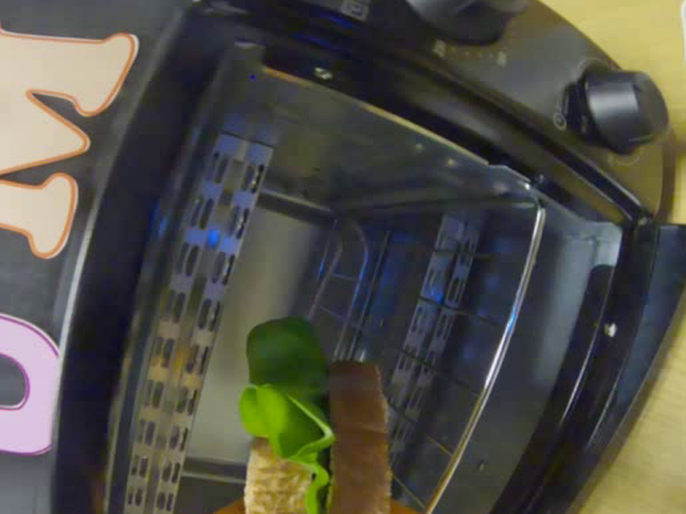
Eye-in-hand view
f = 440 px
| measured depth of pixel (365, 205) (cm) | 26.1 |
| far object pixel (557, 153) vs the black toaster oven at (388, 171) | black toaster oven at (388, 171) |
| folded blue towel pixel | not found |
